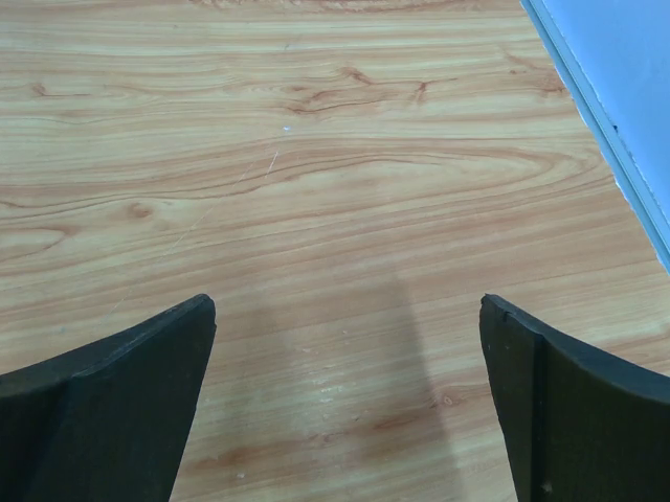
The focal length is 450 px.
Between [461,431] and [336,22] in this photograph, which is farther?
[336,22]

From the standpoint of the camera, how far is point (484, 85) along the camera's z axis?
0.272 metres

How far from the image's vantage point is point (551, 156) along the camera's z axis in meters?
0.256

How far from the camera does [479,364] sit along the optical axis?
0.652 ft

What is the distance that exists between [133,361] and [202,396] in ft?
0.276

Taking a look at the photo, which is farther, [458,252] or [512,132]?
[512,132]

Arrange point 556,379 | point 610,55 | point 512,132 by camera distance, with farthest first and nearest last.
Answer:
point 610,55
point 512,132
point 556,379

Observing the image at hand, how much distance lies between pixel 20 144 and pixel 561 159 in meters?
0.280

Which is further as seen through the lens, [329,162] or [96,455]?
[329,162]

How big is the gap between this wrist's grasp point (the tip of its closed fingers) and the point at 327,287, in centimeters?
5.6

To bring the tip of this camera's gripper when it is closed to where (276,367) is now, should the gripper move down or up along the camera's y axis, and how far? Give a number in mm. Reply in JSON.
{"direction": "down", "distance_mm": 29}

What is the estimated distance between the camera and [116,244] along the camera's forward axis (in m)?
0.199

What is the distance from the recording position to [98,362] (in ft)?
0.303

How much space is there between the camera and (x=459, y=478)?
0.585 feet

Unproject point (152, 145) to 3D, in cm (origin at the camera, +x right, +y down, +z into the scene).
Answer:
(-8.7, -5.1, 22.2)

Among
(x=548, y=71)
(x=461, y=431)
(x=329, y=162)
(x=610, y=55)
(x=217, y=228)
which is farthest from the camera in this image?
(x=610, y=55)

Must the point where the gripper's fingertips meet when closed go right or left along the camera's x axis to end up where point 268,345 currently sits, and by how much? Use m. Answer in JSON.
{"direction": "left", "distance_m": 0.031}

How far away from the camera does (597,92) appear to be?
0.353m

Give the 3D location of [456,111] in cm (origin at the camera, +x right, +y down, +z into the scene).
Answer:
(7.2, -8.2, 26.0)

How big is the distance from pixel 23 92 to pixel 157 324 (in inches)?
6.96

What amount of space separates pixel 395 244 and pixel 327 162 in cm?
5.5

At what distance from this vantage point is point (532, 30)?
300 mm

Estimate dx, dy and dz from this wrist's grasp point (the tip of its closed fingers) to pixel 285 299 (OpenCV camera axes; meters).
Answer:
(-0.025, 0.003, 0.050)

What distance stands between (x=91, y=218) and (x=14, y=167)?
4.3 cm

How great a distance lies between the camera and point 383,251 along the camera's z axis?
21.6 centimetres

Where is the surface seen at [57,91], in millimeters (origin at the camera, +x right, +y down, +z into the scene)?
(-135, -78, 227)

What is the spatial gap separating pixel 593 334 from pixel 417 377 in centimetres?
9.4
